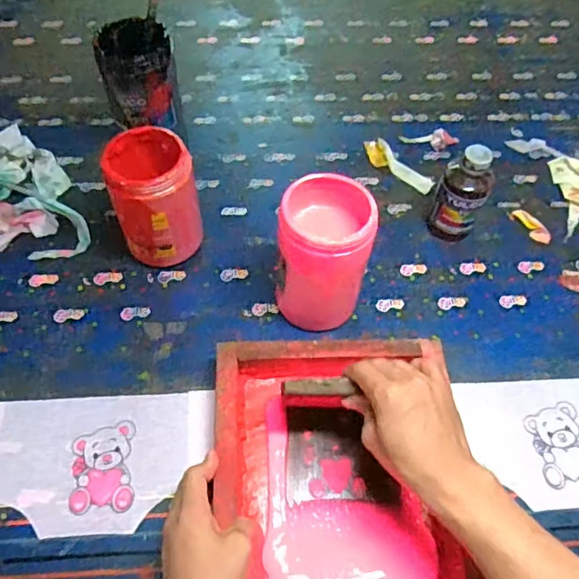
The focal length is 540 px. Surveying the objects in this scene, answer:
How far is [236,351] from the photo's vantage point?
1.834 feet

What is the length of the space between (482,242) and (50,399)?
1.820 ft

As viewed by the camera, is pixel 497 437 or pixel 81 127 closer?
pixel 497 437

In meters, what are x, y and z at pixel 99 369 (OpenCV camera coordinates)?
(-0.210, 0.088, 0.595)

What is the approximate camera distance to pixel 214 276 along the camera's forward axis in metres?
0.665

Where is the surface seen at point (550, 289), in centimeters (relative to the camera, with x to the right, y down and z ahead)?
(32.5, -0.1, 67.0)

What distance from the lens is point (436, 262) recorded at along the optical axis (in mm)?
688

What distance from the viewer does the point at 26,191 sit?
0.716 m

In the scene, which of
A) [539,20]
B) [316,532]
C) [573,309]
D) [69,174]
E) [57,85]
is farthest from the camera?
[539,20]

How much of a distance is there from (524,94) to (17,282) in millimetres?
792

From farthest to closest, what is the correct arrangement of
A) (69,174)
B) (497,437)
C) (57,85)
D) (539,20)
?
(539,20)
(57,85)
(69,174)
(497,437)

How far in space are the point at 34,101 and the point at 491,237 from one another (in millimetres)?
697

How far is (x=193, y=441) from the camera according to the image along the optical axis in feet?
1.825

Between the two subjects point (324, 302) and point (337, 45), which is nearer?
point (324, 302)

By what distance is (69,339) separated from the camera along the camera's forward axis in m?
0.615

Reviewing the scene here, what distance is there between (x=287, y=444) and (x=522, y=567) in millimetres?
247

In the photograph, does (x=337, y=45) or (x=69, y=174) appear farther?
(x=337, y=45)

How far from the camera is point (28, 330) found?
0.618 metres

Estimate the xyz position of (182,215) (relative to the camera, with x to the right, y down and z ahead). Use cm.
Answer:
(-12.5, -8.6, 62.6)

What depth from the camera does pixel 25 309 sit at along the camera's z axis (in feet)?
2.076

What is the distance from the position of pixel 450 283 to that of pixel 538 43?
0.548 m

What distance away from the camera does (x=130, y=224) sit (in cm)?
60.2

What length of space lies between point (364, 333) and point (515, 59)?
1.963 ft
